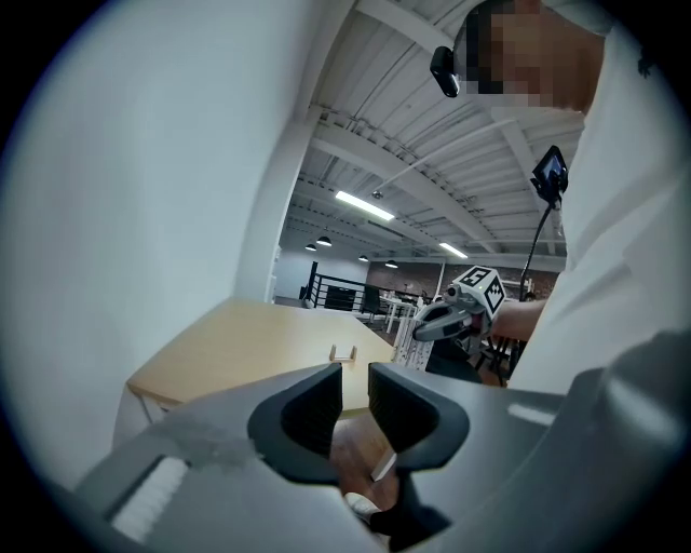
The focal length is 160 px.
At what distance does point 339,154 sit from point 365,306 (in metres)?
2.742

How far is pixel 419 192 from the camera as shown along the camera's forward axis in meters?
2.189

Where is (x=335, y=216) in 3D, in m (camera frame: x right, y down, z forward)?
(-0.389, -1.761, 4.276)

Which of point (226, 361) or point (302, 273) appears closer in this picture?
point (226, 361)

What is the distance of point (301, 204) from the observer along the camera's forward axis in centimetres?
399.5

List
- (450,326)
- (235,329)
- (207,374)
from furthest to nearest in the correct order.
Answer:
(235,329) → (207,374) → (450,326)

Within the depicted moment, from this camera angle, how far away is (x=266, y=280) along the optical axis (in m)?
1.354

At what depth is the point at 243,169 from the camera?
0.705 meters

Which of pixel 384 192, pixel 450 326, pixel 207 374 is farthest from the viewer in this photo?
pixel 384 192

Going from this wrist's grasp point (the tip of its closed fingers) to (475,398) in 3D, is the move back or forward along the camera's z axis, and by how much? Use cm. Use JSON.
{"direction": "back", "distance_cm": 5.9}

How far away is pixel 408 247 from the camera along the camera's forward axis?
179.53 inches

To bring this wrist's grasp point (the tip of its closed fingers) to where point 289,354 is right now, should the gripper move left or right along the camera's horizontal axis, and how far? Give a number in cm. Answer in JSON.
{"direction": "left", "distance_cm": 23.0}

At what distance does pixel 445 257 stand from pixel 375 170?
345.1cm

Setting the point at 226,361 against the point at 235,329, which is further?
the point at 235,329

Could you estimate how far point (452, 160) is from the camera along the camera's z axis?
67.18 inches

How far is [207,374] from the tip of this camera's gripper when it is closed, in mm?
487

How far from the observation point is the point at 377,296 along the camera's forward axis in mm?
3230

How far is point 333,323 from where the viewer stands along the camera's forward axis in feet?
3.408

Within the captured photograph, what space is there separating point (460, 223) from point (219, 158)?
3.410m

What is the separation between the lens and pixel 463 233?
135.28 inches

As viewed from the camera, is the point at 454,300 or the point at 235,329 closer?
the point at 454,300

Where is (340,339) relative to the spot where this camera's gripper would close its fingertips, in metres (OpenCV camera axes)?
(-0.053, 0.249, 0.700)

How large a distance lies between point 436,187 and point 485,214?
1.222 meters

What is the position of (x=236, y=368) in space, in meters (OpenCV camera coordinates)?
(-0.332, 0.260, 0.392)

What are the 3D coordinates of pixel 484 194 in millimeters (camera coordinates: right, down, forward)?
(2214, -1417, 2054)

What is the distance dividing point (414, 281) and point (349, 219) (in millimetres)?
2520

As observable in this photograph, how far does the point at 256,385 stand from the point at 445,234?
15.454 ft
